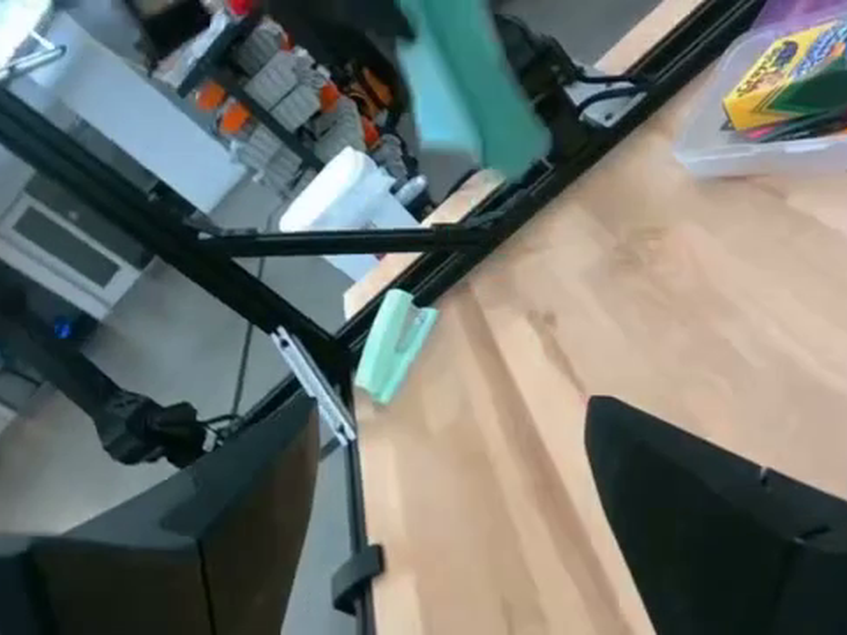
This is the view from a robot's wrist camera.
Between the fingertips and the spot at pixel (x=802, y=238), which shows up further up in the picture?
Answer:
the spot at pixel (x=802, y=238)
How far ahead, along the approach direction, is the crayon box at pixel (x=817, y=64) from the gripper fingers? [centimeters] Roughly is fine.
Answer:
32 centimeters
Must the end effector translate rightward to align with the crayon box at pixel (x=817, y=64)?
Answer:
yes
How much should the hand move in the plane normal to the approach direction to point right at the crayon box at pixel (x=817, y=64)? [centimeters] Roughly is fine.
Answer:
right by 27 centimeters; up by 8 centimeters
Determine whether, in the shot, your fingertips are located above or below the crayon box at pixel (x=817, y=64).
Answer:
below
